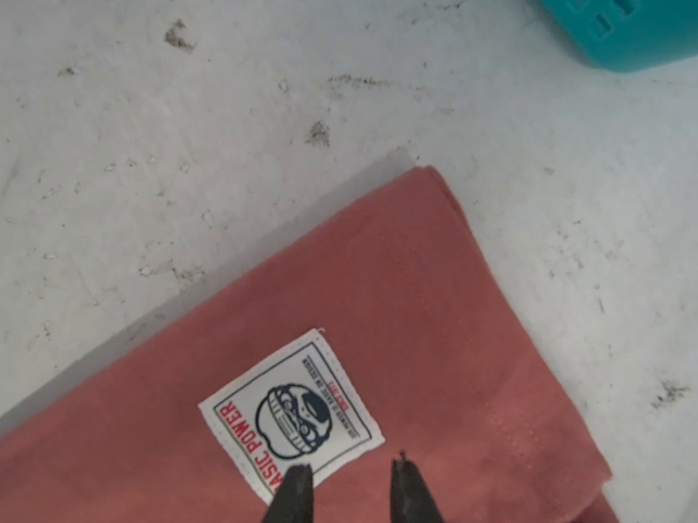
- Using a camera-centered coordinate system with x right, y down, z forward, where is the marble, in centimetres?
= (-8.6, -5.1, 13.4)
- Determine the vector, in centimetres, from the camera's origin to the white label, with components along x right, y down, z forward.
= (-1.9, 4.7, 13.1)
